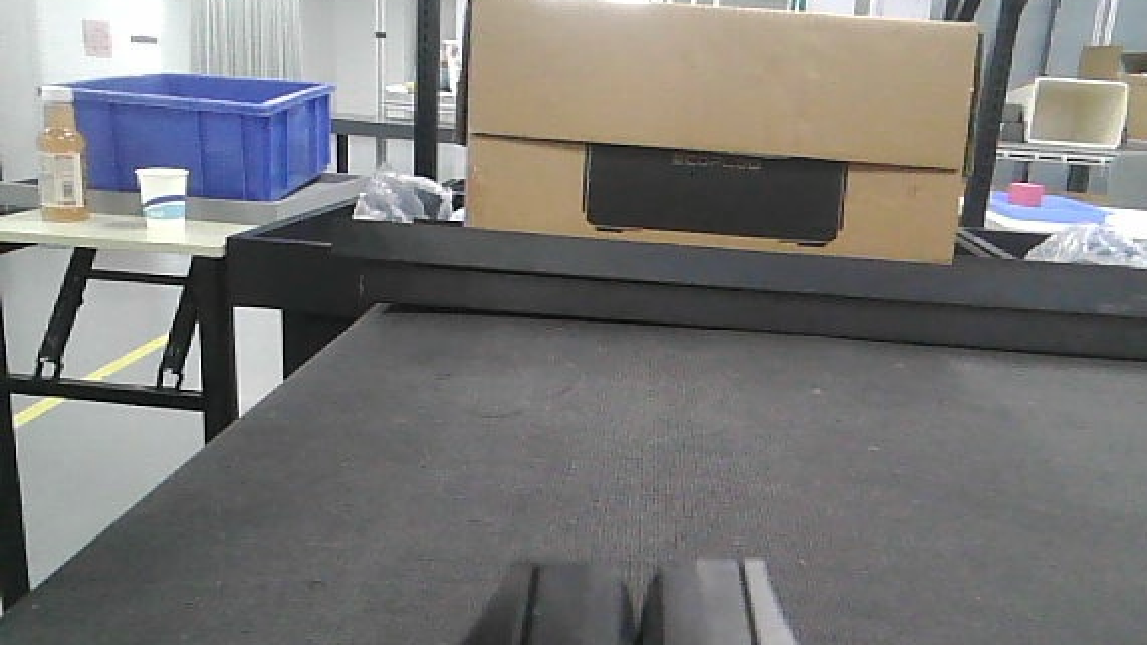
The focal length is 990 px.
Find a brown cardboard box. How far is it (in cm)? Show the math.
Pixel: (716, 129)
Opposite edges: (464, 107), (964, 145)
Size in pixels = sqrt((964 - 464)^2 + (145 - 107)^2) = 501 px
Actual size: about 45.8 cm
Distance = focal length * actual size / size in pixels = 990 * 45.8 / 501 = 90.5 cm
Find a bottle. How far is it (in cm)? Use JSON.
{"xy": [63, 159], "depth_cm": 124.8}
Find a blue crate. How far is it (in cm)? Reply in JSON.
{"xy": [199, 133], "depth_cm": 131.9}
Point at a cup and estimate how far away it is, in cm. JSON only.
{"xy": [161, 193], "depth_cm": 127.7}
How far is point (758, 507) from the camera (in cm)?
55.8
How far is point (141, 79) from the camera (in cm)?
153.7
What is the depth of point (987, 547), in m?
0.525
